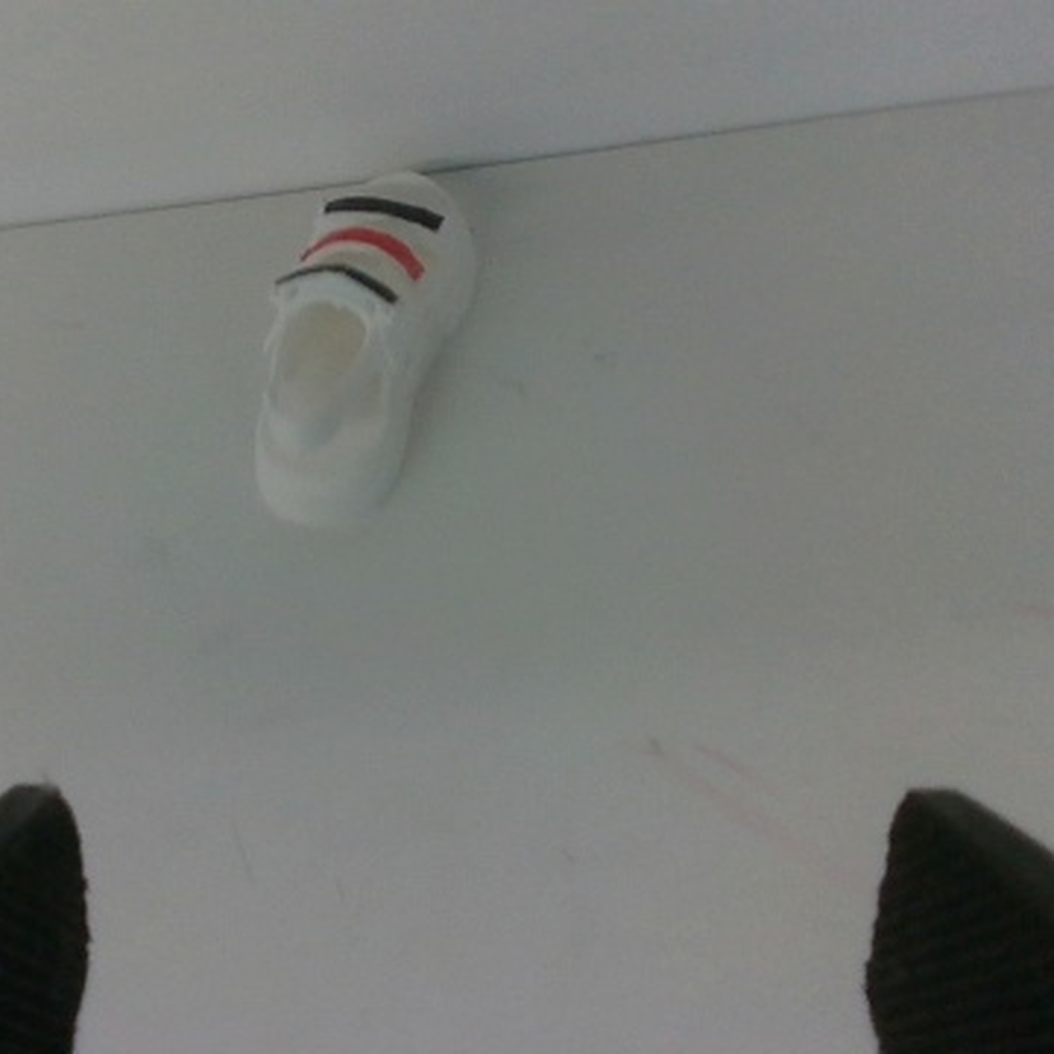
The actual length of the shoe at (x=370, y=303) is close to 12.5 cm.
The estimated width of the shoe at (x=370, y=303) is 5.1 cm.
